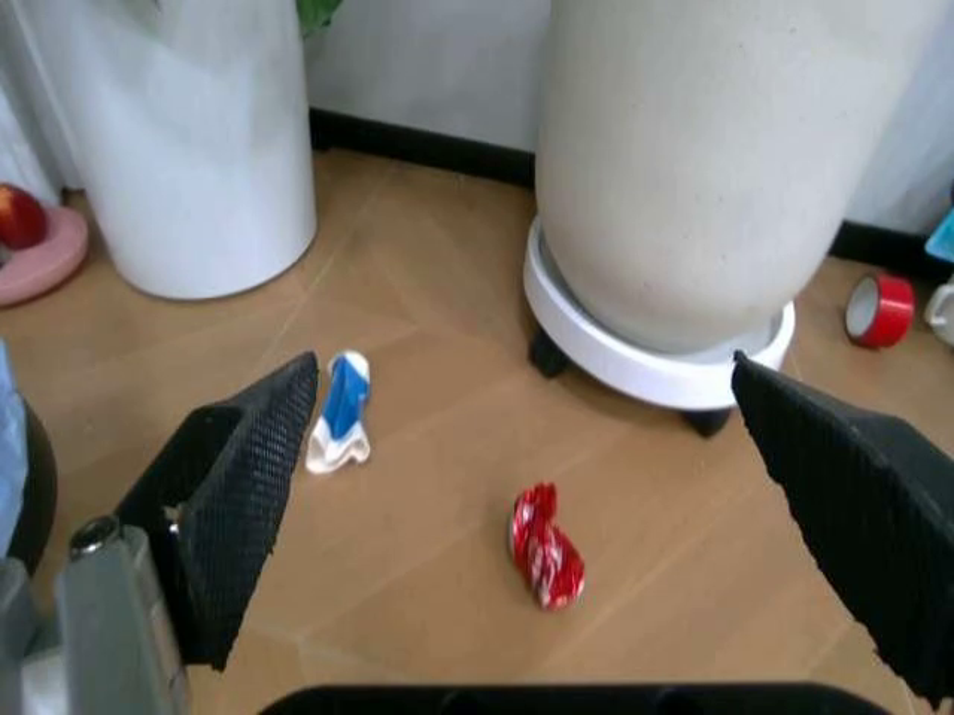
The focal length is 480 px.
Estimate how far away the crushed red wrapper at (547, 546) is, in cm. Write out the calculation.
Real size ≈ 5.8 cm
Edges: (515, 559), (568, 539)
Size in pixels = √((568 - 515)² + (559 - 539)²) = 57 px
Depth = focal length · real size / size in pixels = 480 · 5.8 / 57 = 48.8 cm
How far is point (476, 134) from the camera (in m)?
1.063
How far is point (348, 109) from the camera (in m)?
1.104
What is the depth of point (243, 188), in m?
0.713
